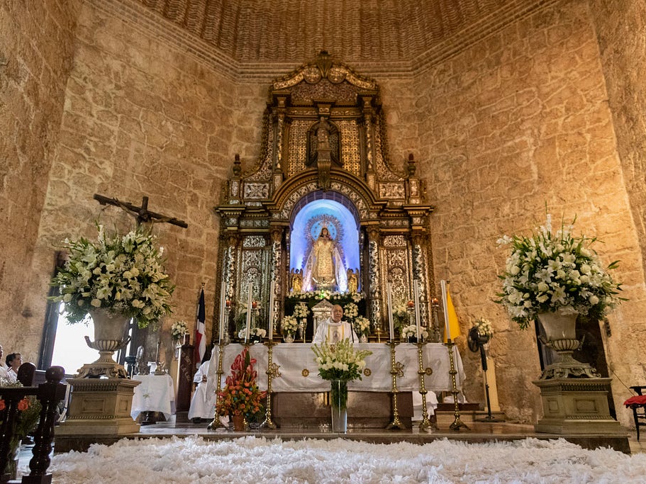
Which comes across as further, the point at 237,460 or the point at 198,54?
the point at 198,54

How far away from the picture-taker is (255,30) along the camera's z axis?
481 inches

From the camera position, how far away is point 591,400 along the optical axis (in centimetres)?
497

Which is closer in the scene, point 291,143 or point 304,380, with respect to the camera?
point 304,380

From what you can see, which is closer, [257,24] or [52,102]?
[52,102]

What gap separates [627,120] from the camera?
8323 millimetres

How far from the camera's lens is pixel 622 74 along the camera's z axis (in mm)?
8479

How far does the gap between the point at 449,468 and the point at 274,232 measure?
715 cm

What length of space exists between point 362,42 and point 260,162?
14.7 feet

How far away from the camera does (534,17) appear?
1026 centimetres

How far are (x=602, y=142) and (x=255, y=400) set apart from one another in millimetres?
7694

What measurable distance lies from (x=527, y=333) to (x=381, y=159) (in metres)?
4.92

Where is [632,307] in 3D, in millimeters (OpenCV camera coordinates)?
(5057, 1079, 7809)

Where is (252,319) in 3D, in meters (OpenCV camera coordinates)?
(-1.39, 1.53, 9.20)

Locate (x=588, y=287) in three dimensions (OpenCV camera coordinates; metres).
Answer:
(2.86, 0.49, 5.13)

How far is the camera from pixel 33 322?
7716 mm

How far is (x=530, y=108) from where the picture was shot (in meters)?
9.84

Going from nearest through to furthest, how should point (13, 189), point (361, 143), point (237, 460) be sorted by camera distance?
point (237, 460), point (13, 189), point (361, 143)

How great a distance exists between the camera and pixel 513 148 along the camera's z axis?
9848 millimetres

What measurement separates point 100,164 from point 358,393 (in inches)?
266

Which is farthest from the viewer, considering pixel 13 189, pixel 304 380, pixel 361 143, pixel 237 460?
pixel 361 143

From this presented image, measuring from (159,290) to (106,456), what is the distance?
189cm

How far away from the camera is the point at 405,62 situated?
1217 centimetres
